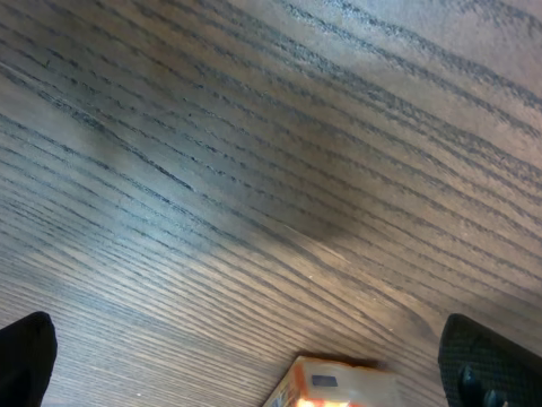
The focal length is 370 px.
Estimate the camera's range to the spot at pixel <523, 24>. (Unit: centimeters) Just the number.

10.2

For the spot at pixel <211, 157> and the spot at pixel <119, 32>, how much farther from the camera is the first? (Unit: centimeters) Just the number.

2.4

Give the depth of the spot at pixel <390, 103> relative to the camera. (Unit: centimeters) Just the number.

11.1

What depth does the camera see the spot at pixel <321, 83> at? (Unit: centimeters) Just the number.

10.5

How far does the spot at pixel <287, 236> sit from the spot at pixel <523, 24>? (Unit: centimeters) Just the number.

9.2

What's the range from the camera to the spot at pixel <287, 236>? (Unit: centimeters) Just the number.

13.7

How far from the camera would you say the spot at pixel <526, 305> is? (Unit: centimeters) Just the number.

17.3

